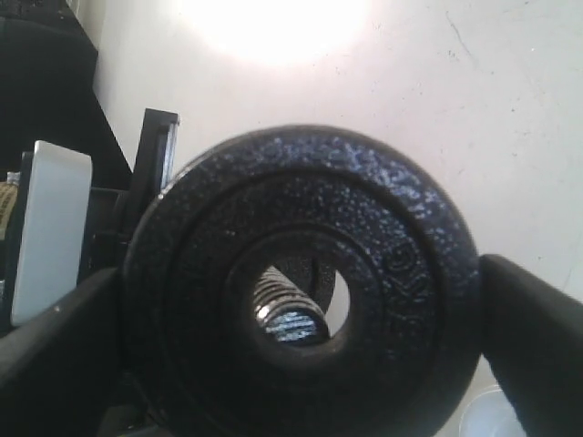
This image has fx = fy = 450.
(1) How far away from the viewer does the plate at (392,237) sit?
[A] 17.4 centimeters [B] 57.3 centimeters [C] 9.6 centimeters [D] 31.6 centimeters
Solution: [C]
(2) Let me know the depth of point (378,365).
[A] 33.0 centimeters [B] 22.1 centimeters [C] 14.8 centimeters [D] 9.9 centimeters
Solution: [D]
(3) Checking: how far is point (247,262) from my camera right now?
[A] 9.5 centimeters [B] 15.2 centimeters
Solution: [A]
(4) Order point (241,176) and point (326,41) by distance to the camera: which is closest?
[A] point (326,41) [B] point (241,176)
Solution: [B]
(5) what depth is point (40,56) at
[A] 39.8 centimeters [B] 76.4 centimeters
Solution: [B]
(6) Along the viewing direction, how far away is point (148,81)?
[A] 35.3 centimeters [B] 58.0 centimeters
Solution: [B]
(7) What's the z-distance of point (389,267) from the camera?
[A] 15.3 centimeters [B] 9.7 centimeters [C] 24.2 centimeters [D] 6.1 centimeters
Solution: [B]
